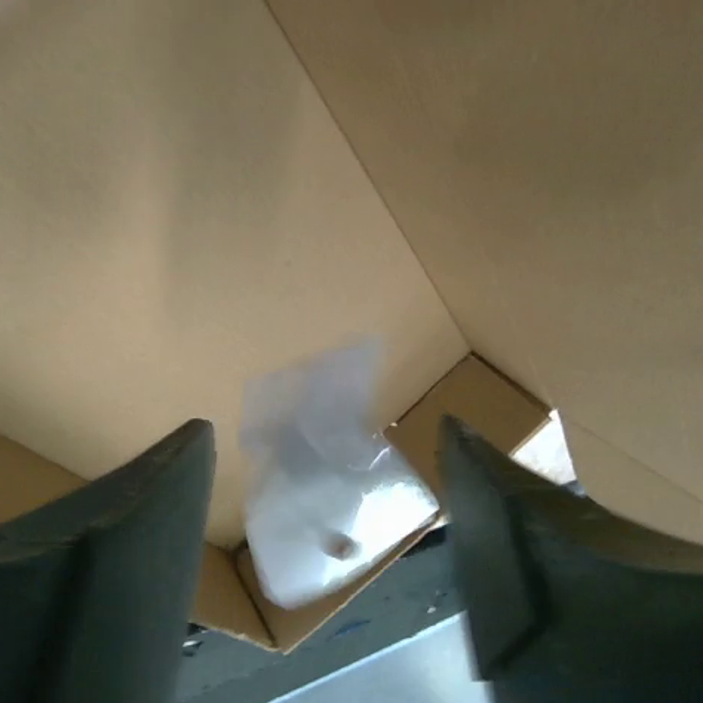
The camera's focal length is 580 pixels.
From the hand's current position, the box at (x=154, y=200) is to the left.
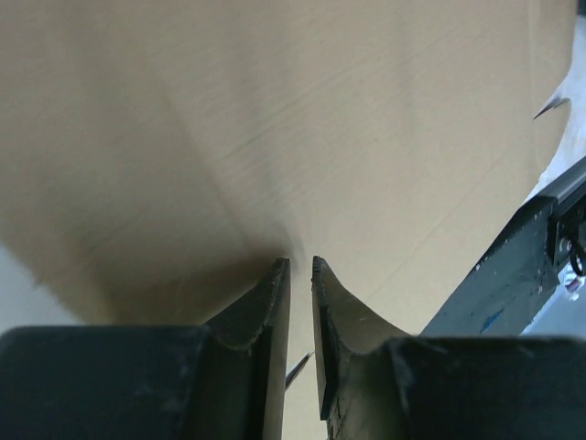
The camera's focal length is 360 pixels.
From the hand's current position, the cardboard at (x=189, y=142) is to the left.
